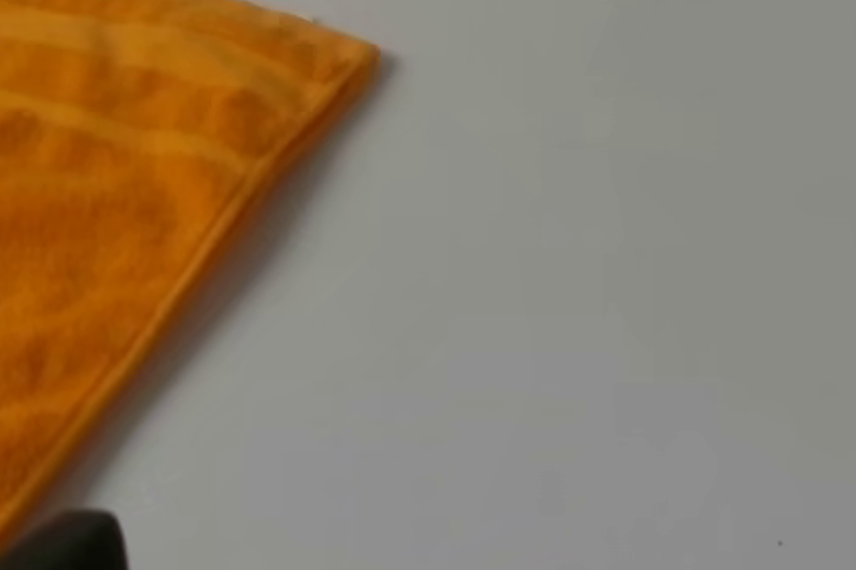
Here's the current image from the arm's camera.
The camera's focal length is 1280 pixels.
Which way, and how far, should the hand shift sideways to be centered on the towel at column 79, row 237?
A: left 7.0 in
B: right 7.0 in
A
Along the direction of approach, how far does the towel at column 79, row 237 lie ahead of the tips?
A: 13.4 in
B: 22.8 in
A
